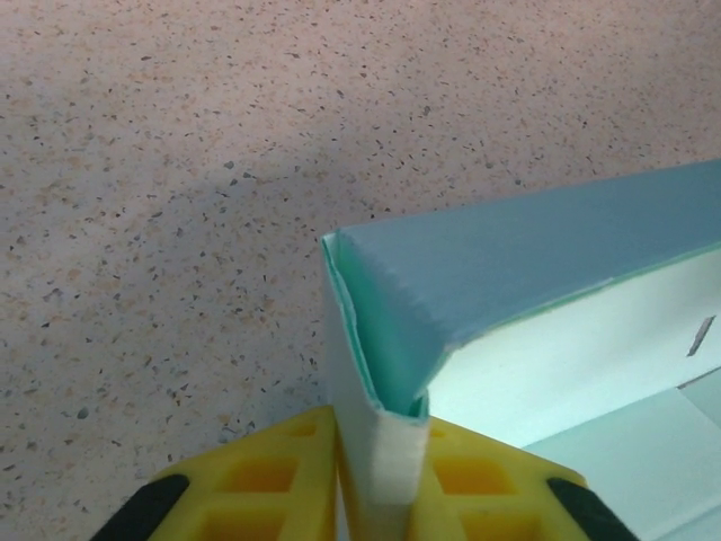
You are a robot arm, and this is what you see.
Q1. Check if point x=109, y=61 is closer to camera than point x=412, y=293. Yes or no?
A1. no

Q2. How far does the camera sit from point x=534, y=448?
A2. roughly 15 cm

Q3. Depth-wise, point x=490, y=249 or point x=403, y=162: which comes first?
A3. point x=490, y=249

